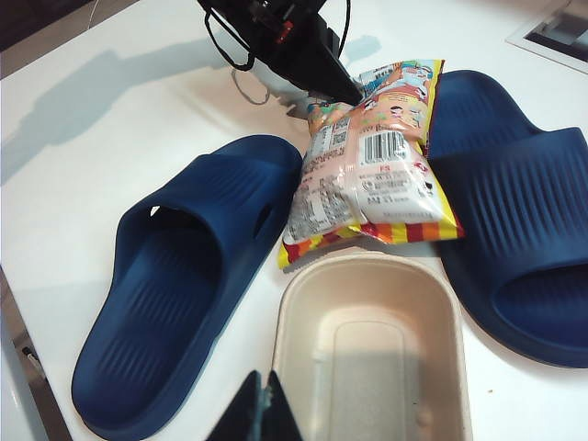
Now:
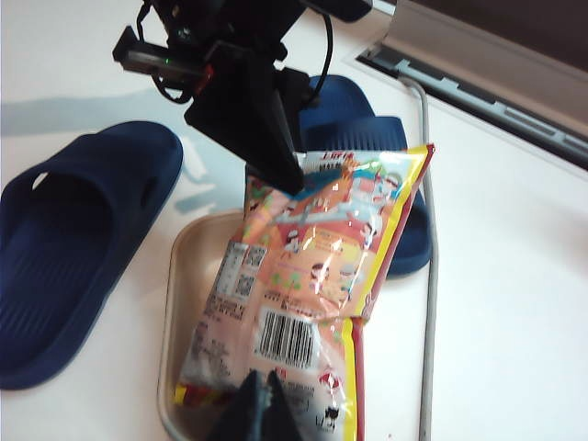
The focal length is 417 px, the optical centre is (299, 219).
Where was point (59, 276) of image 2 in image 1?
[169, 315]
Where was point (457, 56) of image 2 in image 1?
out of view
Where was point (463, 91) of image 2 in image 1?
out of view
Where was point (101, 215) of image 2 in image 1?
[214, 245]
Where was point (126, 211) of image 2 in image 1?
[235, 249]
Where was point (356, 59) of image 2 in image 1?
[524, 34]
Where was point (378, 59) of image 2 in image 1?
[554, 32]
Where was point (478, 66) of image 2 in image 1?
out of view
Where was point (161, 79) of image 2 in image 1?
moved
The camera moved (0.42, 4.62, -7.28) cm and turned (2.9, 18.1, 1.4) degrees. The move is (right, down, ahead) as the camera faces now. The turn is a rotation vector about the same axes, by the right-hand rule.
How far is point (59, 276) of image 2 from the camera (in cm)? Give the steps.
Same point in image 1: (169, 315)
Lens distortion: small
Without the rotation = (169, 315) rotated by (-2.9, -18.1, -1.4) degrees = (2, 362)
Disparity in y = 362 − 276 = 86 px
Pixels from centre = 362 − 219 = 143 px
Depth = (focal length × move down − pixels from centre × move ahead) ÷ disparity = (417 × 4.62 − 143 × (-7.28)) ÷ 86 = (1926.54 − (-1041.04)) ÷ 86 = 2967.58 ÷ 86 = 34.5 cm
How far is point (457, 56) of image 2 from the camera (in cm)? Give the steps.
Same point in image 1: out of view, so can't triangulate
Depth by eye ≈ 59.5 cm
